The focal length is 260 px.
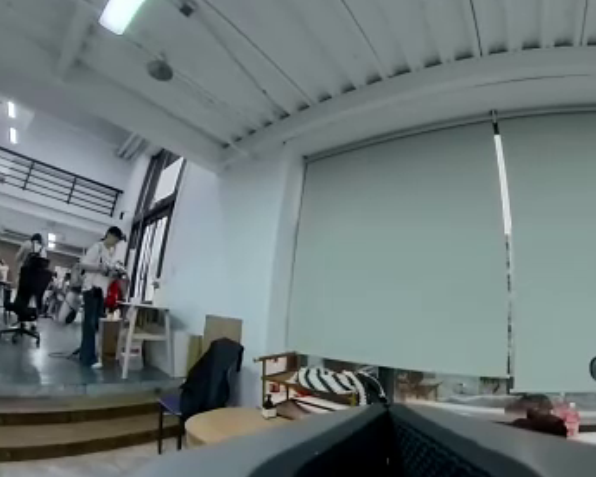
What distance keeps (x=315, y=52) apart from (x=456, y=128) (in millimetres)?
1209

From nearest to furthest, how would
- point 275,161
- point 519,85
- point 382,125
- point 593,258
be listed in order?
1. point 593,258
2. point 519,85
3. point 382,125
4. point 275,161

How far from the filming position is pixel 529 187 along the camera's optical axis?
1.210 m

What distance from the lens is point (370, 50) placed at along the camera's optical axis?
167.6cm

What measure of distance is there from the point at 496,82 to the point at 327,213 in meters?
1.659

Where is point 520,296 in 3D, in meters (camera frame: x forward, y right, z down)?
(1.090, 1.255, 0.309)

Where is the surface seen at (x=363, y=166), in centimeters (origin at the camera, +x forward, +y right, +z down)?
(214.0, 52.5, -61.6)

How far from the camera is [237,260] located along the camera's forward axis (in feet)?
8.510

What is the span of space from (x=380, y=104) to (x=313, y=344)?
6.467ft

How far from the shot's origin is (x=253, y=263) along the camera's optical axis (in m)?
2.413

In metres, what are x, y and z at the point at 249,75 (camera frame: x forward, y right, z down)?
(2.132, -0.466, -1.355)

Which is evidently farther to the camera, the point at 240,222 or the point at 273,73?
the point at 240,222

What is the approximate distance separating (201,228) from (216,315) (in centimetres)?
113.9

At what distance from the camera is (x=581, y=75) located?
934 millimetres

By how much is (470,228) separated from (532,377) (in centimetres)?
101.5

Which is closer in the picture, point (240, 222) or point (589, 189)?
point (589, 189)

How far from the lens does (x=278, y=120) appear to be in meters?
2.648

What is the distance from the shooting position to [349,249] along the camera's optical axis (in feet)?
6.543

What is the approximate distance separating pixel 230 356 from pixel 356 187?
162.1cm

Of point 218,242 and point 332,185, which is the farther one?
point 218,242

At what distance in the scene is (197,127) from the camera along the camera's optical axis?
2.912 meters

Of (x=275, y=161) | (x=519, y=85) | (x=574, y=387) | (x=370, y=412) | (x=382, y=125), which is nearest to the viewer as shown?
(x=370, y=412)

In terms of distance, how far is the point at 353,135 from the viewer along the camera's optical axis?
225.1 centimetres
